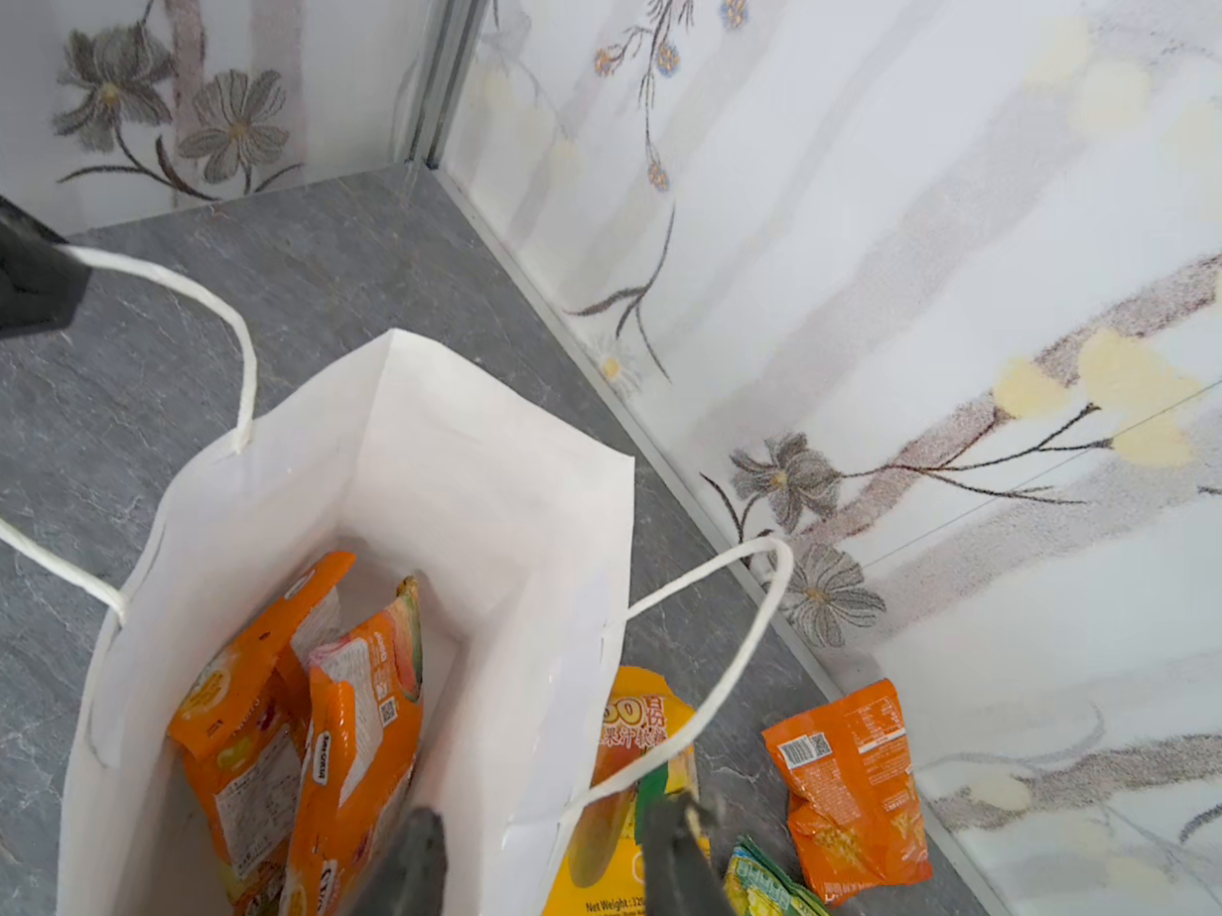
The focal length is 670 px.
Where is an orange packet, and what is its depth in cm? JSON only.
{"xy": [843, 754], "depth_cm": 53.6}
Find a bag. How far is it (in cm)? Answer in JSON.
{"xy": [406, 465], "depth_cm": 30.6}
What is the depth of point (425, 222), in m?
0.695
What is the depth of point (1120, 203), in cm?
37.9
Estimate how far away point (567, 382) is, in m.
0.666
